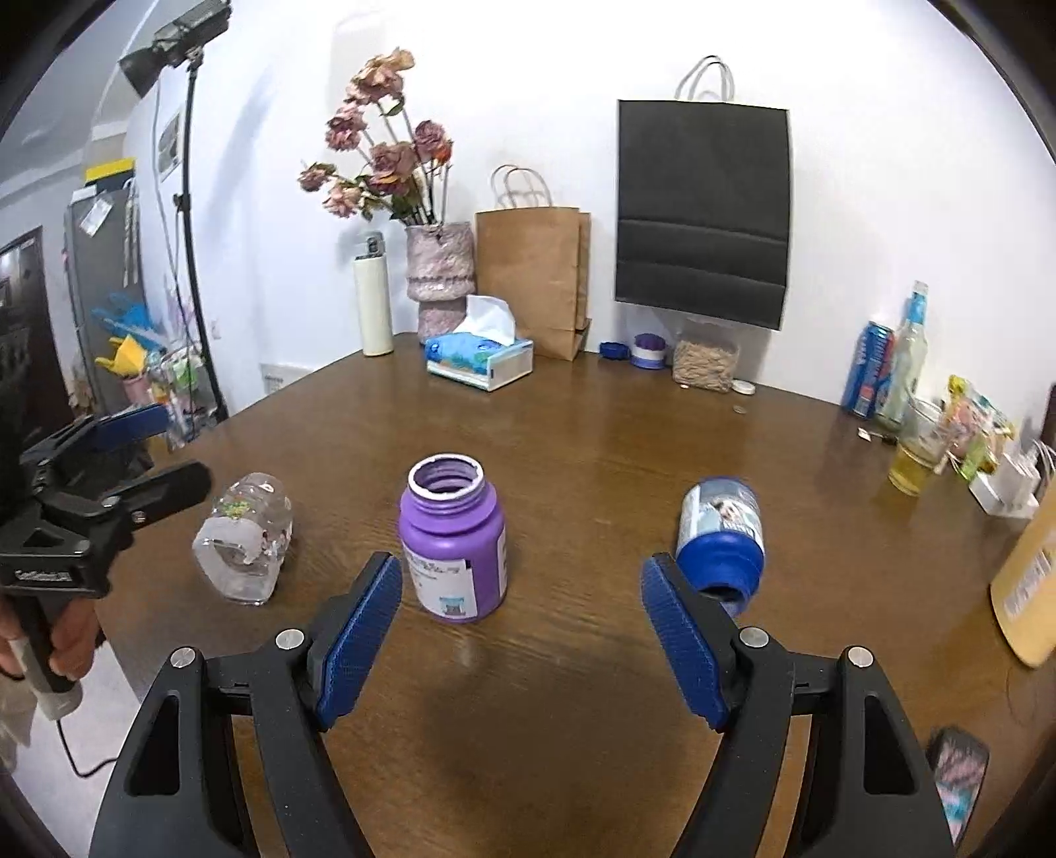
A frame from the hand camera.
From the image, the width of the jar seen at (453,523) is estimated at 6 centimeters.
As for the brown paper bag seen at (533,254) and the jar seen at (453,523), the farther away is the brown paper bag.
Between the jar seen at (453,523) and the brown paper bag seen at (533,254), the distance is 58 centimeters.
